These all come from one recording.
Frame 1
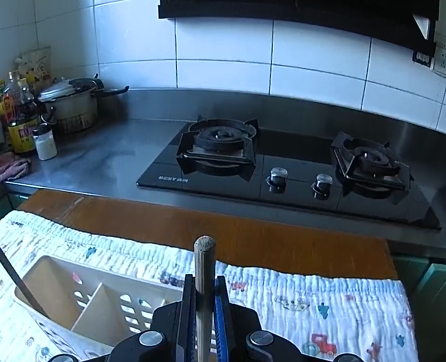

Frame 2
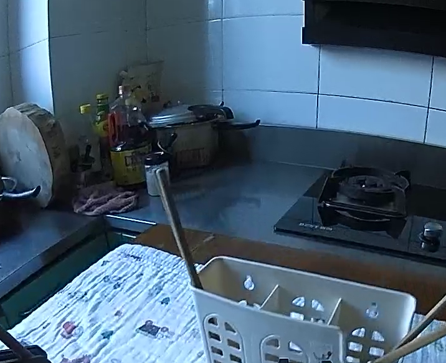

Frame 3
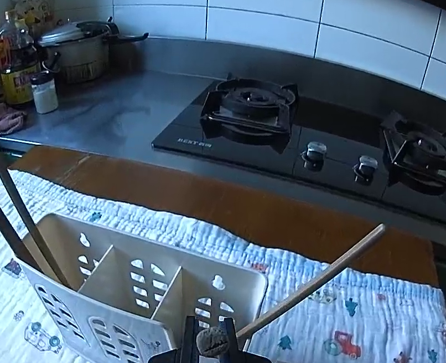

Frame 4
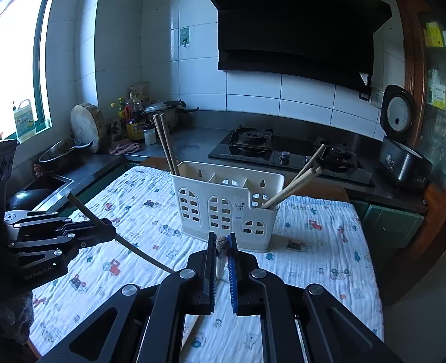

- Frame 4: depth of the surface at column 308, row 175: 18 cm
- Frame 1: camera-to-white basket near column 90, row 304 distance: 21 cm
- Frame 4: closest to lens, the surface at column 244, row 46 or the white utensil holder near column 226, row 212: the white utensil holder near column 226, row 212
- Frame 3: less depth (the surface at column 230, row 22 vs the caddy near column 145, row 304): the caddy near column 145, row 304
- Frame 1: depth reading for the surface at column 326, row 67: 85 cm
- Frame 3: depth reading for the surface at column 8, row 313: 33 cm
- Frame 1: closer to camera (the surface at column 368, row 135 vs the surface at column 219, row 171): the surface at column 219, row 171
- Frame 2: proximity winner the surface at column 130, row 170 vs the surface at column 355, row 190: the surface at column 355, row 190
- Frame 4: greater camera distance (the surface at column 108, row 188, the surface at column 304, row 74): the surface at column 304, row 74
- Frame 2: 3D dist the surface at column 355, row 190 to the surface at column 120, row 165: 63 cm
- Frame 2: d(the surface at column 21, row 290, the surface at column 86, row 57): 74 cm
